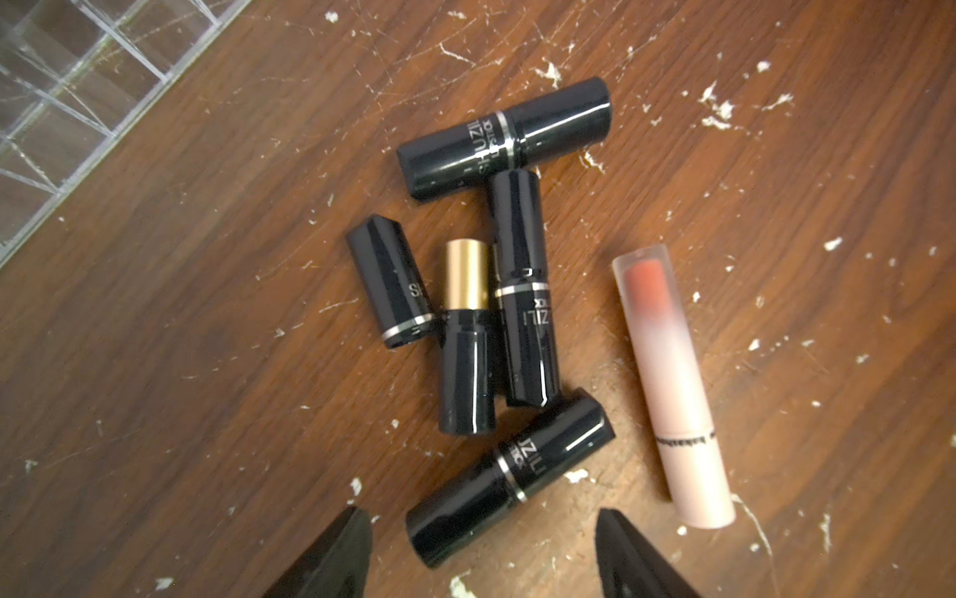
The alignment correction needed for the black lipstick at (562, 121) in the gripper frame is 2.9 centimetres right and 9.4 centimetres up.
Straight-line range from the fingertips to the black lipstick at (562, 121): 12.3 centimetres.
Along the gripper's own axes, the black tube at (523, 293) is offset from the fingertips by 1.5 centimetres right, 4.4 centimetres up and 4.6 centimetres forward.
